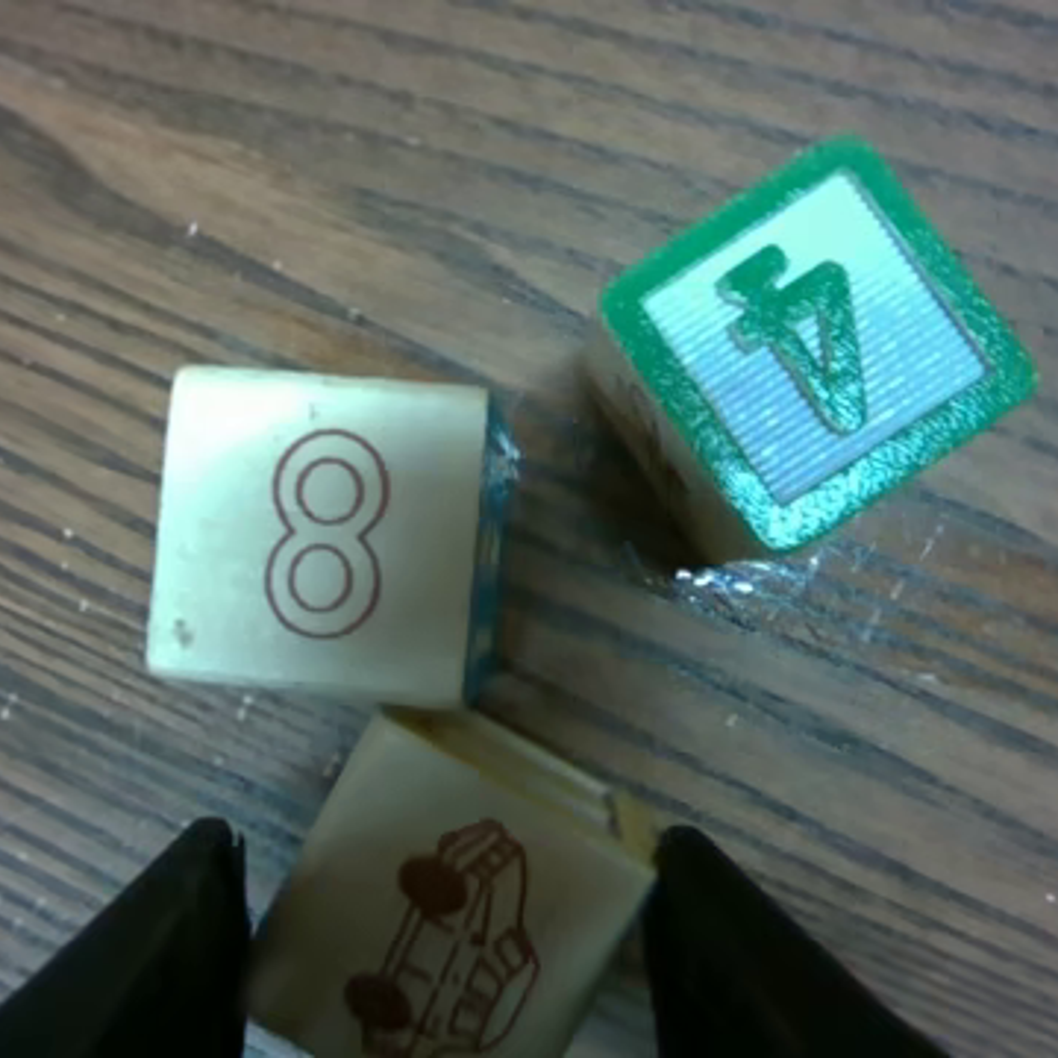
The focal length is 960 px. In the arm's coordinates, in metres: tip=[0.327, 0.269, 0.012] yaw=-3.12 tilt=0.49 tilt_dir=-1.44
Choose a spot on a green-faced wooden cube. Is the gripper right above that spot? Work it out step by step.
Green-faced wooden cube: pixel (809, 357)
Where the gripper would land: (468, 875)
Offset right in the image: about 0.031 m
Offset up in the image: about 0.049 m
Image right, in the arm's axes = (cos(yaw), sin(yaw)) = (cos(-3.12), sin(-3.12)) = (-1.000, -0.022)
Image up, in the arm's axes = (-sin(yaw), cos(yaw)) = (0.022, -1.000)
Move = offset right * image right + offset up * image up = 0.031 * (-1.000, -0.022) + 0.049 * (0.022, -1.000) = (-0.030, -0.050) m
Goal = tip + move = (0.327, 0.269) + (-0.030, -0.050) = (0.297, 0.219) m
Distance to move = sqrt((-0.030)^2 + (-0.050)^2) = 0.058 m
Lined up (within 0.02 m)? 0.058 >= 0.02, so no
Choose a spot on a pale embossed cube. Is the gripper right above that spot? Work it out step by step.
Pale embossed cube: pixel (339, 474)
Where the gripper would land: (468, 875)
Offset right in the image: about -0.011 m
Offset up in the image: about 0.038 m
Image right, in the arm's axes = (cos(yaw), sin(yaw)) = (cos(-3.12), sin(-3.12)) = (-1.000, -0.022)
Image up, in the arm's axes = (-sin(yaw), cos(yaw)) = (0.022, -1.000)
Move = offset right * image right + offset up * image up = -0.011 * (-1.000, -0.022) + 0.038 * (0.022, -1.000) = (0.012, -0.038) m
Goal = tip + move = (0.327, 0.269) + (0.012, -0.038) = (0.339, 0.231) m
Distance to move = sqrt(0.012^2 + (-0.038)^2) = 0.040 m
Lined up (within 0.02 m)? 0.040 >= 0.02, so no
